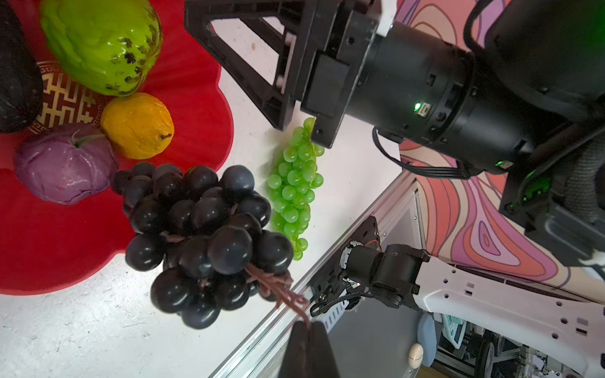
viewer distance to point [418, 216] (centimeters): 74.2
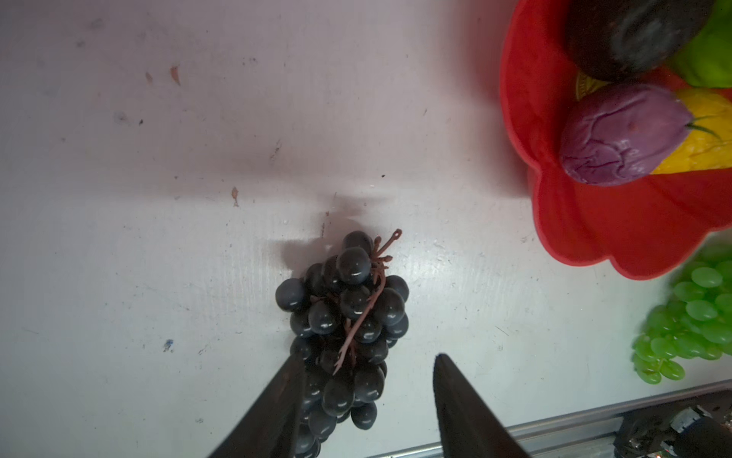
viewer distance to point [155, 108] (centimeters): 13.4
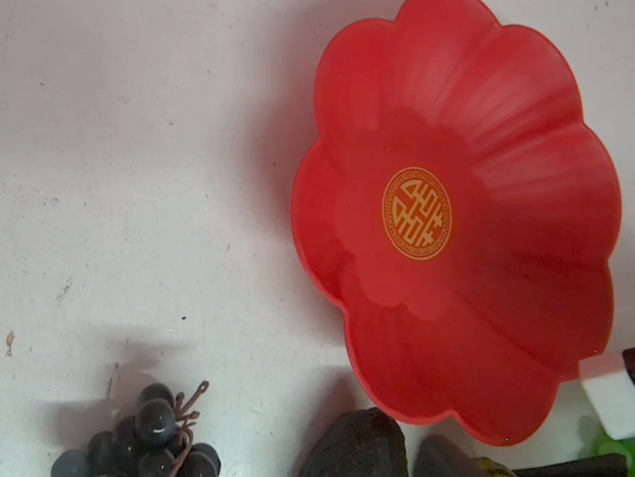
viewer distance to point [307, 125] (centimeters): 32.2
